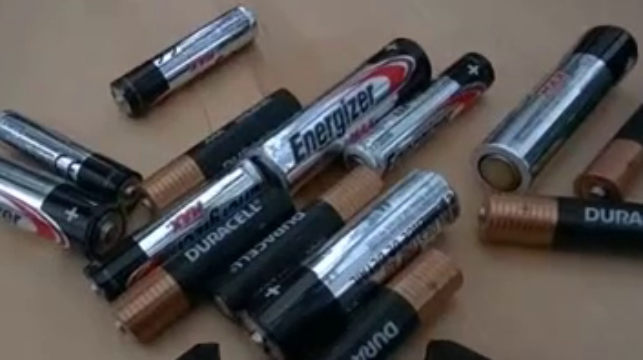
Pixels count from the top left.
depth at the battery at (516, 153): 11.8 cm
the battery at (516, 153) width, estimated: 1.2 cm
